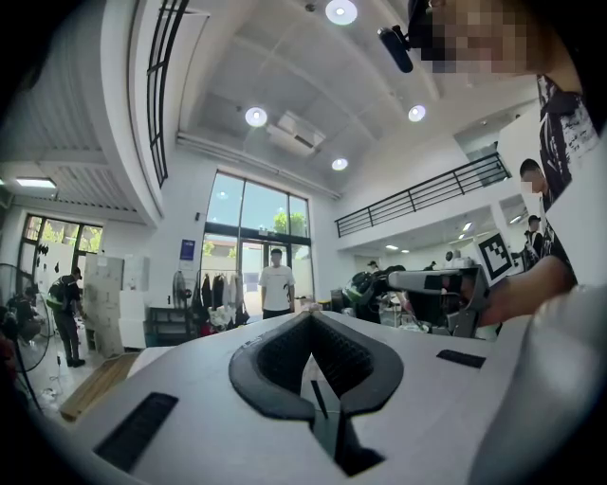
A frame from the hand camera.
Question: Need depth of pixel [411, 130] from the camera. Tell me briefly.
Answer: 3.74 m from the camera.

Question: Need depth of pixel [224, 134] from the camera. Tell me briefly.
Answer: 3.75 m from the camera.

Question: Need depth of pixel [411, 195] from the camera. Tell me briefly.
Answer: 3.94 m from the camera.

Question: Need depth of pixel [381, 181] from the camera. Tell me briefly.
Answer: 4.79 m from the camera.

Question: Need depth of pixel [239, 247] from the camera. Tell me briefly.
Answer: 3.83 m from the camera.

